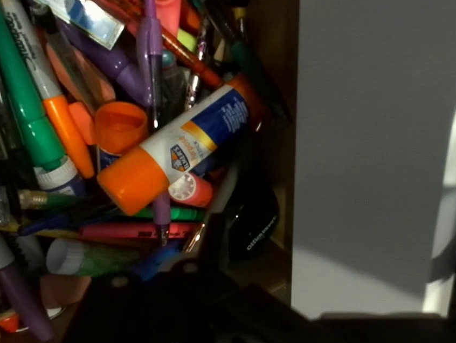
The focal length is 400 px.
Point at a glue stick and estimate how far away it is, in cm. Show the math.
Location: (157, 162)
Opposite edges: (111, 197), (255, 93)
Apparent size = sqrt((255 - 111)**2 + (197 - 93)**2) = 178 px
True size ~ 9.6 cm
Distance = focal length * true size / apparent size = 400 * 9.6 / 178 = 21.6 cm
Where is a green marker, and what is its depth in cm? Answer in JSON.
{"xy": [42, 141], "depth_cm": 21.6}
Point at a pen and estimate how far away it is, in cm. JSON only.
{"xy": [56, 105], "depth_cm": 22.1}
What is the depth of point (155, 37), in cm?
21.0
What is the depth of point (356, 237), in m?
0.174
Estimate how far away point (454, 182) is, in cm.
13.4
